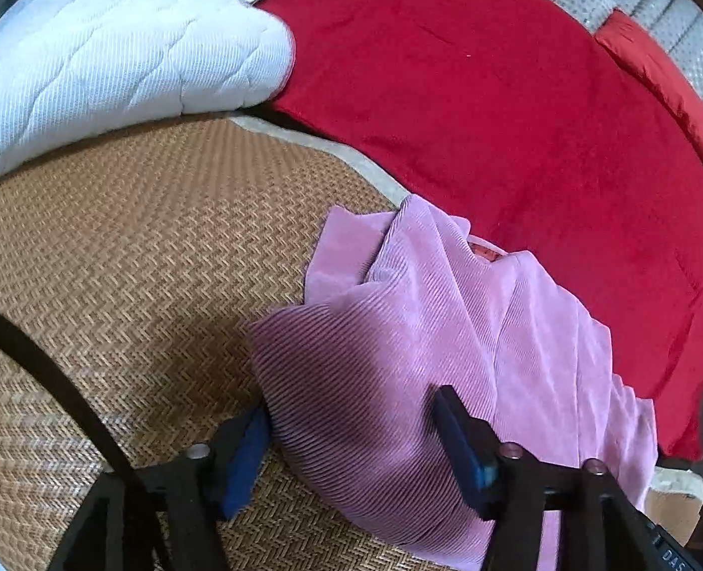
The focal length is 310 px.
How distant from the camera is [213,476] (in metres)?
0.062

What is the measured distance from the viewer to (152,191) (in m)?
0.166

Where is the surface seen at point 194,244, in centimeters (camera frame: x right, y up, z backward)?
(-8.7, 2.4, -15.6)

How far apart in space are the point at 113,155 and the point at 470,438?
288mm

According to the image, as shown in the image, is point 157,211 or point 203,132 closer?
point 157,211

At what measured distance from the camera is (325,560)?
8.6 centimetres

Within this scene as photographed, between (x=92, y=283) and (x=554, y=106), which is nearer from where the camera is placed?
(x=92, y=283)

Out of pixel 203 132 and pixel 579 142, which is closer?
pixel 203 132

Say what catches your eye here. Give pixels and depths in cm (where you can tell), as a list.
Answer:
- red blanket [505,117]: 34.8 cm
- pink ribbed garment [435,348]: 12.7 cm
- woven straw mat [119,267]: 12.5 cm
- red cushion [656,77]

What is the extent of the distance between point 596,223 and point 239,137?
1.561 feet

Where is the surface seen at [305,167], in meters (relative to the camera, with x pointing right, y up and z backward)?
(-0.041, 0.106, -0.260)

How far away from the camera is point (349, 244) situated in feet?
0.605

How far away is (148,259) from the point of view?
0.446 feet

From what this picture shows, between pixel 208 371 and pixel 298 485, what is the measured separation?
0.061 m

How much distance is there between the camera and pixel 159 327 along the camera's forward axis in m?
0.119

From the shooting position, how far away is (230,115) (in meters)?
0.319

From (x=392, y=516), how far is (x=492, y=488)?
1.77 inches

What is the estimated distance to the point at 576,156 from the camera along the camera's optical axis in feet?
1.120
